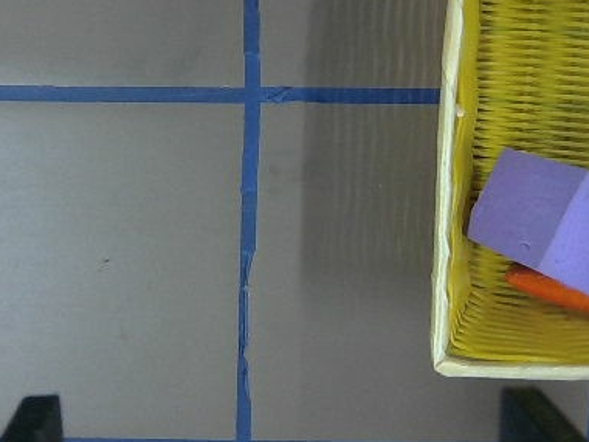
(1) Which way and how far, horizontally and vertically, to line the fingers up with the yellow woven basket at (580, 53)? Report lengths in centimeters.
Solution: Right 20.6 cm, then up 8.7 cm
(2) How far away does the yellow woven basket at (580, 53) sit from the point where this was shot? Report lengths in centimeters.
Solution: 44.3 cm
